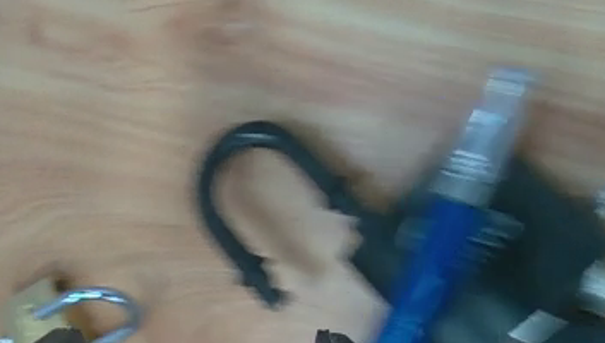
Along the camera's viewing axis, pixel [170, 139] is 24.7 centimetres out.
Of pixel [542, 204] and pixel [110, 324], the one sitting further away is pixel [110, 324].
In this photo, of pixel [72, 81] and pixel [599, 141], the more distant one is pixel [72, 81].
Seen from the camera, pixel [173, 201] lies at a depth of 24.9 centimetres.
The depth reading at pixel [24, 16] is 26.4 centimetres.
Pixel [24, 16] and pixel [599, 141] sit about 19.3 centimetres from each other.
